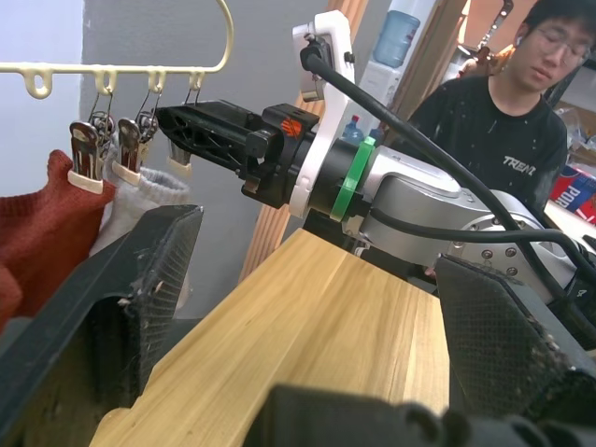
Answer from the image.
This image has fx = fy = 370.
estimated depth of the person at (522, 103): 90.3 cm
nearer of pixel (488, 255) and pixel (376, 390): pixel (488, 255)
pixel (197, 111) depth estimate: 20.0 cm
